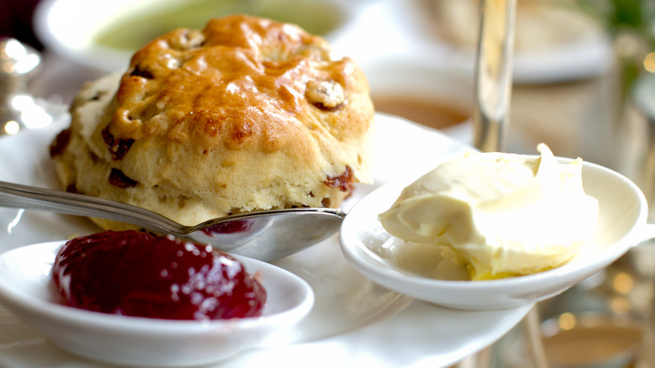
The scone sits 22 centimeters from the camera.
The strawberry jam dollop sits 19 centimeters from the camera.
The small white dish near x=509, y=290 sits 19 centimeters from the camera.
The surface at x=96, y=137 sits 24 centimeters from the camera.
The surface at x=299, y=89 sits 23 centimeters from the camera.
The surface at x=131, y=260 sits 19 centimeters from the camera.
